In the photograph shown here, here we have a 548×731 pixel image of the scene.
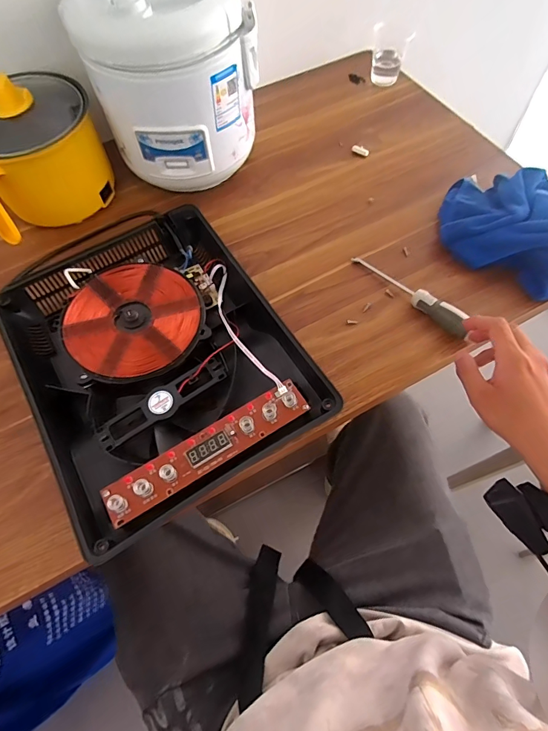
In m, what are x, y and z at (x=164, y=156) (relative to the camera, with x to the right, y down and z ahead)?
(-0.149, -0.284, 0.535)

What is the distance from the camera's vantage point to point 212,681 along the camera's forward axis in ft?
1.49

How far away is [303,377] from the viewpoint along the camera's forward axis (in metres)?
0.43

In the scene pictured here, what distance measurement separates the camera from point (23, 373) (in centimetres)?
42.0

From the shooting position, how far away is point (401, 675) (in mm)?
330

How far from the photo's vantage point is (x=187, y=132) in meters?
0.51

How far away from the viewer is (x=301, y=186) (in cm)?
61.7

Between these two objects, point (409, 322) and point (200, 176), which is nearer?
point (409, 322)

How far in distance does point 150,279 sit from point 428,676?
1.517 ft

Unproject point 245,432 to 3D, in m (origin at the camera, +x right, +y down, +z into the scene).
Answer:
(-0.028, 0.065, 0.385)

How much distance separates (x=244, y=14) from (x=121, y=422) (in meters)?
0.50

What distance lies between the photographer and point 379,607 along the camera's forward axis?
1.505ft

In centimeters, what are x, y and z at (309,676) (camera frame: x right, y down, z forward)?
(3.1, 27.6, 35.0)

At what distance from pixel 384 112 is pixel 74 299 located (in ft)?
1.98

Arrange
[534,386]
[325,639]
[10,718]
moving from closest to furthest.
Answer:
1. [534,386]
2. [325,639]
3. [10,718]

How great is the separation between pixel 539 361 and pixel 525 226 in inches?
8.71

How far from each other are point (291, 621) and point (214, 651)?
0.09 m

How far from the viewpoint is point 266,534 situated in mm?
1095

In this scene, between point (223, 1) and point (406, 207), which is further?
point (406, 207)

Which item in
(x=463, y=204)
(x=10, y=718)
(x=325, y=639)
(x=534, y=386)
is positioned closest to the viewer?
(x=534, y=386)

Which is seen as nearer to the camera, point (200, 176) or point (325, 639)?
point (325, 639)

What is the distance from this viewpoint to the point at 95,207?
580 mm

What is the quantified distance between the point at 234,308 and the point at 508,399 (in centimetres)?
30.8
